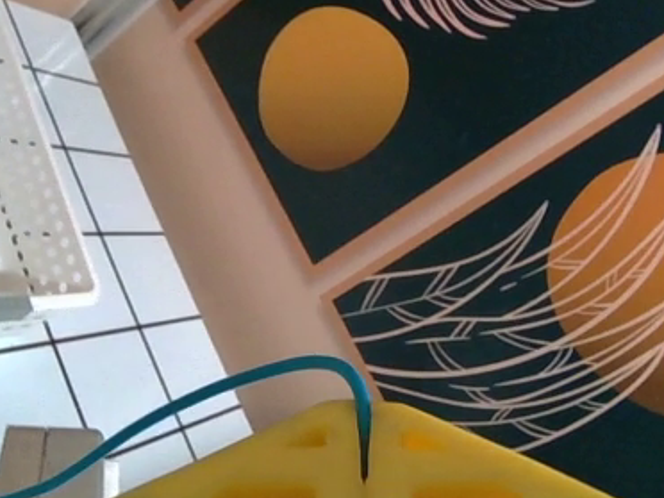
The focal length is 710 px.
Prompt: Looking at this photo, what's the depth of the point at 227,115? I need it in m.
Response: ~0.808 meters.

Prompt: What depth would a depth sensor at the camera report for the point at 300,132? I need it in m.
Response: ~0.767 meters.

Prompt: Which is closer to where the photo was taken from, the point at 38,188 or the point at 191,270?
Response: The point at 38,188.

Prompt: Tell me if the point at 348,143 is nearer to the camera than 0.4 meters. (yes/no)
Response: No.

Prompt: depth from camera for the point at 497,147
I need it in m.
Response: ~0.673 meters.

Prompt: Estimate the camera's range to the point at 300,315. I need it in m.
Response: ~0.772 meters.

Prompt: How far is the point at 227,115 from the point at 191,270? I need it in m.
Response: ~0.185 meters.

